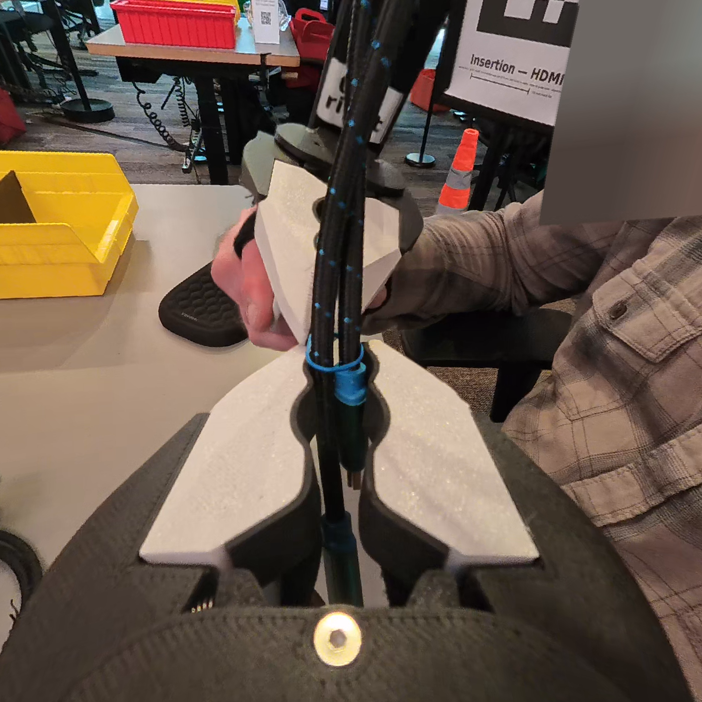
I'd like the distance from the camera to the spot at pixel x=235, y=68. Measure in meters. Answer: Maybe 1.545 m.
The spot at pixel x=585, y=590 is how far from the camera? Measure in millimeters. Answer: Roughly 57 mm.
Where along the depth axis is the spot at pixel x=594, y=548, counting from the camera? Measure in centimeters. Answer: I'd estimate 6.3 cm.
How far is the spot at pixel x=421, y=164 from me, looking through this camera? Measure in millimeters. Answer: The depth is 3128 mm.
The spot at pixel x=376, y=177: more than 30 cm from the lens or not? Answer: No.
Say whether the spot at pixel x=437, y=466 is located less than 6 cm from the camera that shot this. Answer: No.
